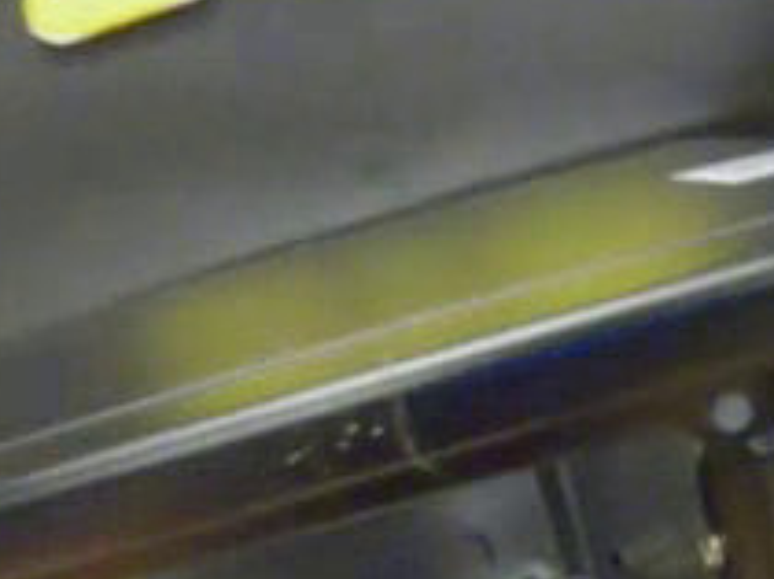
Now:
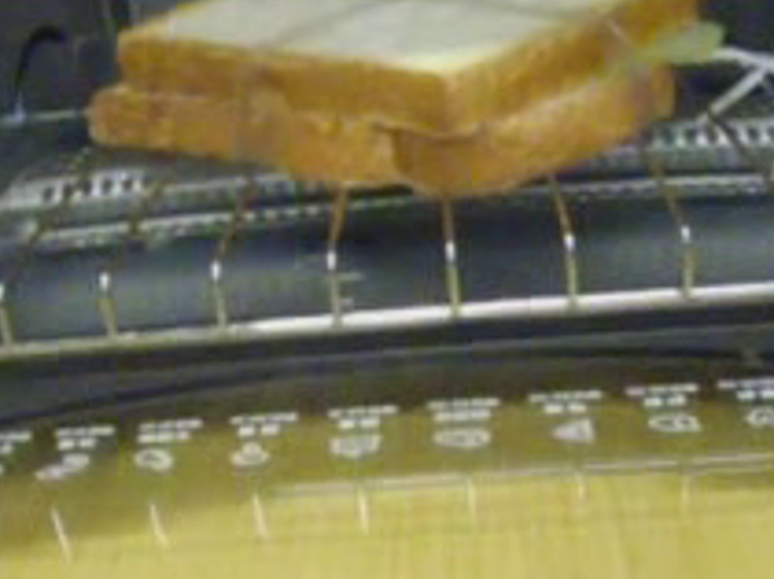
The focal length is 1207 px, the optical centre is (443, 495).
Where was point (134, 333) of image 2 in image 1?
out of view
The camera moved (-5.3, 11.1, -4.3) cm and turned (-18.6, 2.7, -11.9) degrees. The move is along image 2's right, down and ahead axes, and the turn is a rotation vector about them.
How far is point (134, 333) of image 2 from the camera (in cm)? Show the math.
In image 1: out of view, so can't triangulate
Depth ≈ 25.4 cm
